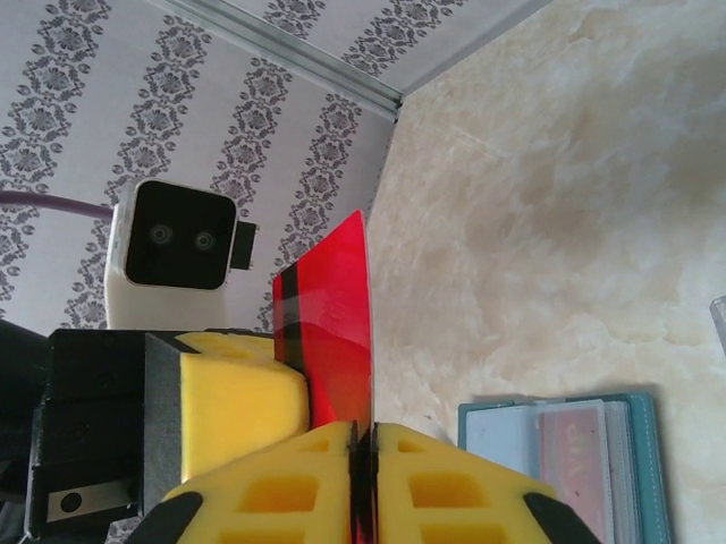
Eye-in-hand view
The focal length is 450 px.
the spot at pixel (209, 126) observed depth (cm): 69
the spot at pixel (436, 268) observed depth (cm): 49
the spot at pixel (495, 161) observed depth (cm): 45
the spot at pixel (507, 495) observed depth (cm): 6
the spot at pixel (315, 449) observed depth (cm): 8
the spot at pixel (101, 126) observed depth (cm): 64
